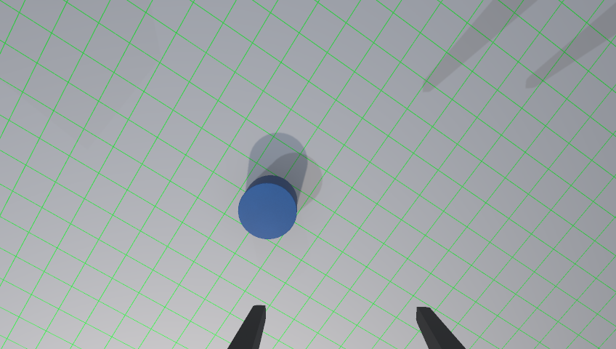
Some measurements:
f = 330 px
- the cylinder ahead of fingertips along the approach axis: 11.6 centimetres
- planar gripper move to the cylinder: Left: 4.8 centimetres, up: 1.3 centimetres
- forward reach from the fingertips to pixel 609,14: 15.7 centimetres
